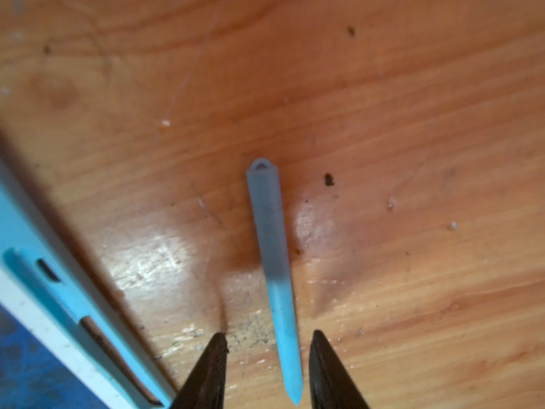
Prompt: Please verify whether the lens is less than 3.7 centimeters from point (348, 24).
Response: No

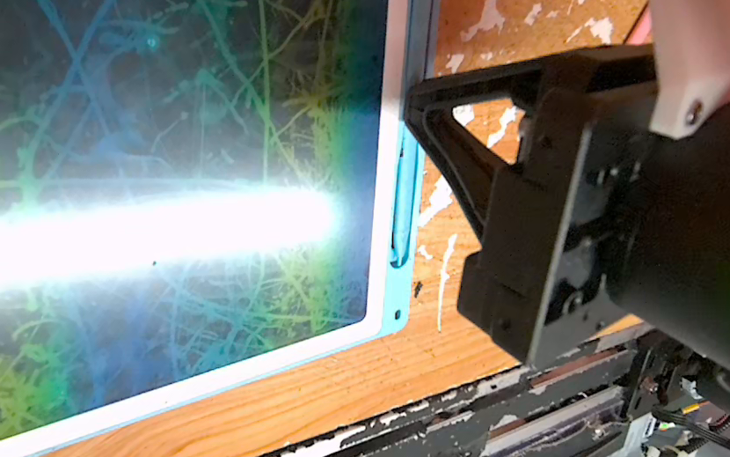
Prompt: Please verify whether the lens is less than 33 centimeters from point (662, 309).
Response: Yes

